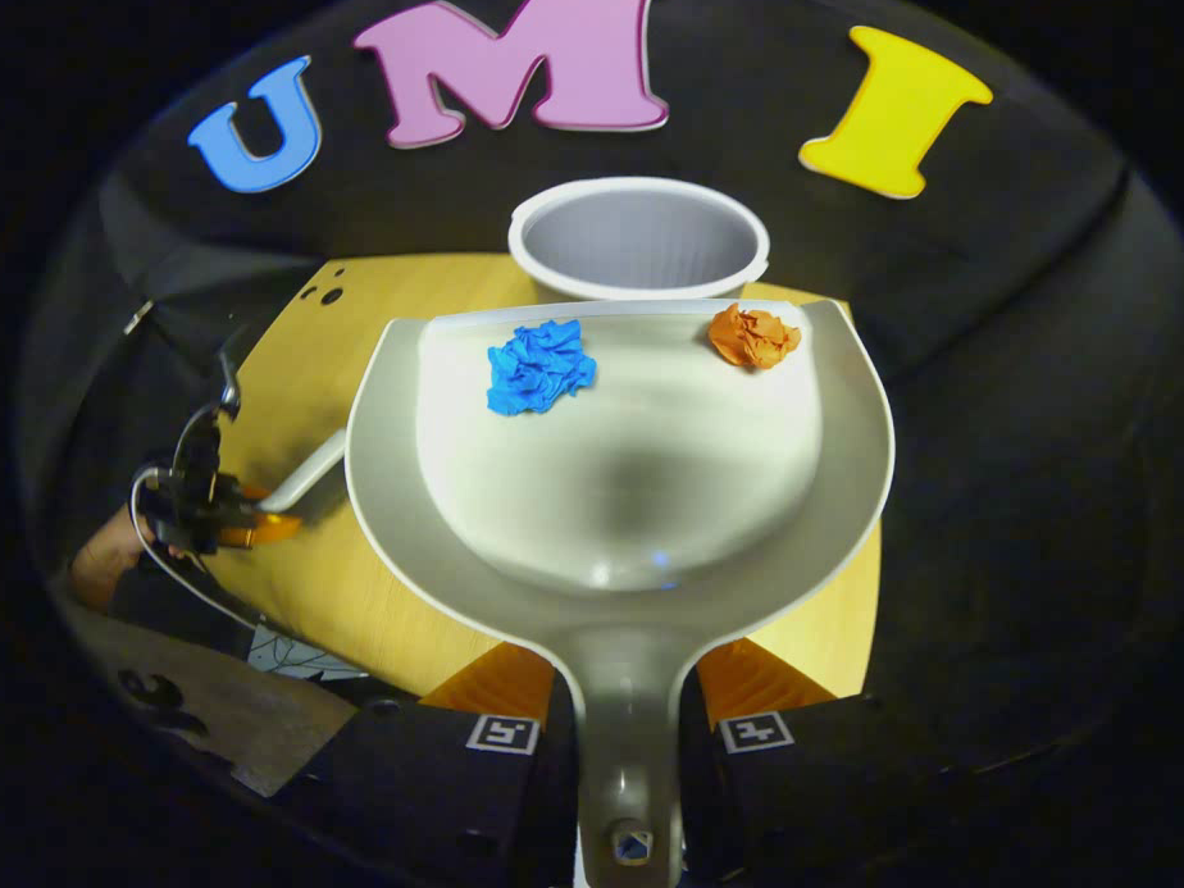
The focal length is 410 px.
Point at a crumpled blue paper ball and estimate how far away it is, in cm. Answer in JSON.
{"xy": [540, 365], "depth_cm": 17.0}
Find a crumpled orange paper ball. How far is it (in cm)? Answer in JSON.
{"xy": [754, 335], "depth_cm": 16.4}
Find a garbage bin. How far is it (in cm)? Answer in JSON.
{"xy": [640, 235], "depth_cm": 42.2}
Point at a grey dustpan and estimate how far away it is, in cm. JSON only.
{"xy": [620, 504], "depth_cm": 16.0}
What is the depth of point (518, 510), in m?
0.158
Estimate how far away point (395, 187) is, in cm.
45.8
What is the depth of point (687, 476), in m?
0.163
